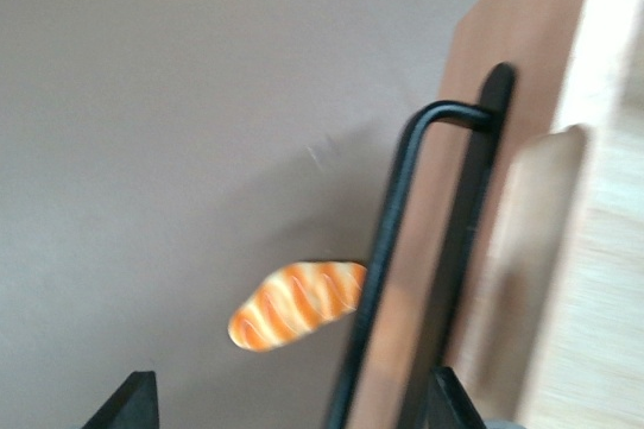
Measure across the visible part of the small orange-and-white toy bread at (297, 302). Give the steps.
Physical span ≈ 6.2 cm
Opposite edges: (280, 268), (312, 332)
Span in pixels = √((312 - 280)² + (332 - 268)²) = 72 px
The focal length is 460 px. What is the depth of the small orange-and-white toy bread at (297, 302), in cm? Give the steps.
Distance = focal length · physical span / span in pixels = 460 · 6.2 / 72 = 39.6 cm
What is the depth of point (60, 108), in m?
0.41
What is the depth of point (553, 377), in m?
0.24
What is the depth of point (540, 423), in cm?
23.8
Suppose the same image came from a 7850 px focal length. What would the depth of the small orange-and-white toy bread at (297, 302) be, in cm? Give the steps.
Distance = focal length · physical span / span in pixels = 7850 · 6.2 / 72 = 676.0 cm
